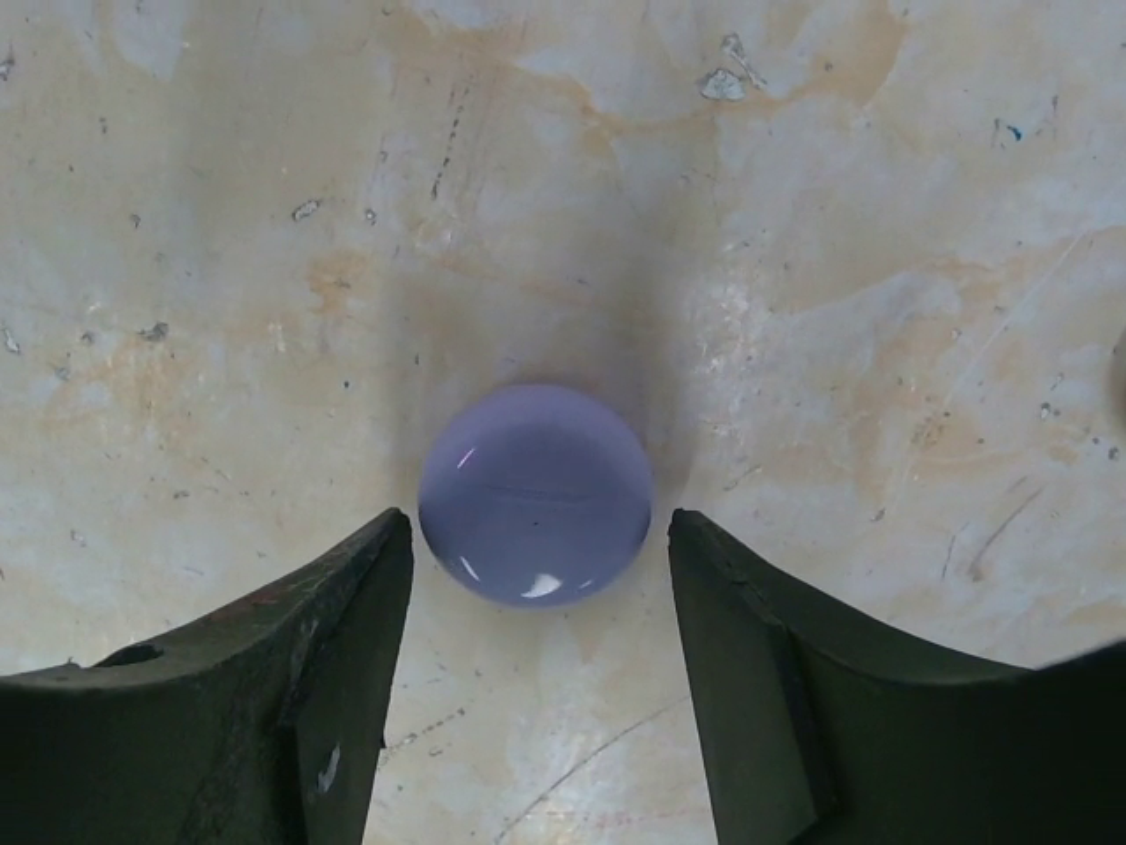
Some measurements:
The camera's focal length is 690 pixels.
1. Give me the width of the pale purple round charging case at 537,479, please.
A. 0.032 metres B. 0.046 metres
B. 0.046 metres
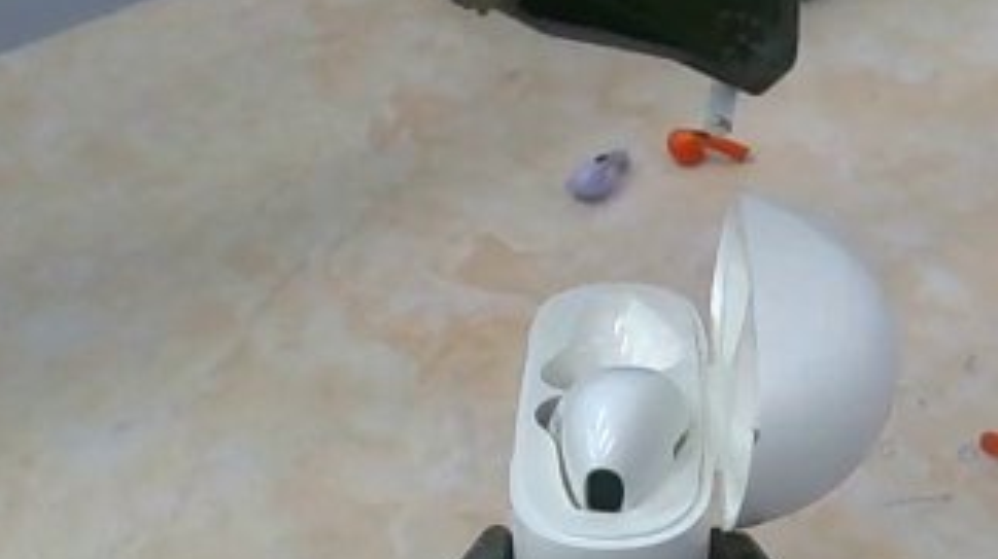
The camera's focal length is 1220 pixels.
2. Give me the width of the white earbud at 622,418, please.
0.013 metres.
